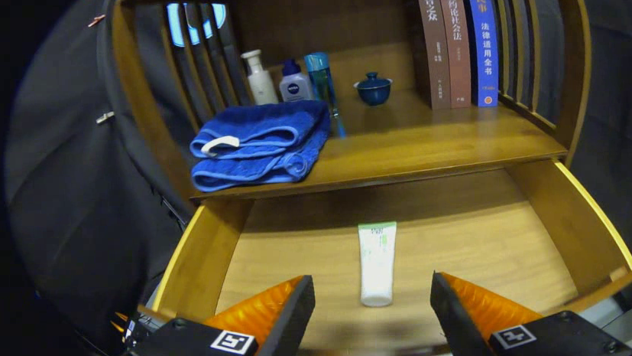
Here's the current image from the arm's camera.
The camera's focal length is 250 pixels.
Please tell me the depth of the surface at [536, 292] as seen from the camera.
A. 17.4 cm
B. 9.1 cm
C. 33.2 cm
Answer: A.
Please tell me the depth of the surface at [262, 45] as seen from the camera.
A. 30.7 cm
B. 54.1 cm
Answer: B.
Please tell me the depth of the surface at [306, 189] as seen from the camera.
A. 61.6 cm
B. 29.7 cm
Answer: B.
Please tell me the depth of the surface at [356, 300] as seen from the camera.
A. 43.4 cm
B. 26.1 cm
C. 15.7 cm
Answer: B.
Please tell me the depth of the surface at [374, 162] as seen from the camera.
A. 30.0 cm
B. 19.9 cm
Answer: A.
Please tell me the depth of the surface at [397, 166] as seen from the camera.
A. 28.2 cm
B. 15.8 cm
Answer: A.
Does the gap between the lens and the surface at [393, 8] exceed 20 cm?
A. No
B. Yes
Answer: B.
